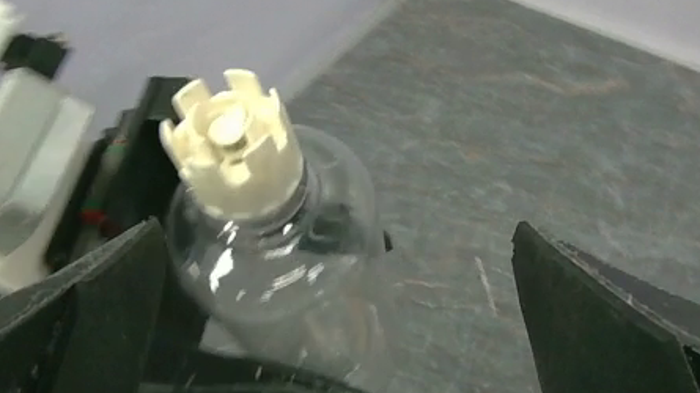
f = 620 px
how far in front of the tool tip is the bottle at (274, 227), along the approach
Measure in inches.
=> 0.5
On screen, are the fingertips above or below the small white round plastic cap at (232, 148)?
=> below
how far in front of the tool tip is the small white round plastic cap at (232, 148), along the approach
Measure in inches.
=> 0.7
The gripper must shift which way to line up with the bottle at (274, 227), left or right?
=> left
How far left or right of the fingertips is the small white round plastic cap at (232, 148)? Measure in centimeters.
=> left 2.6
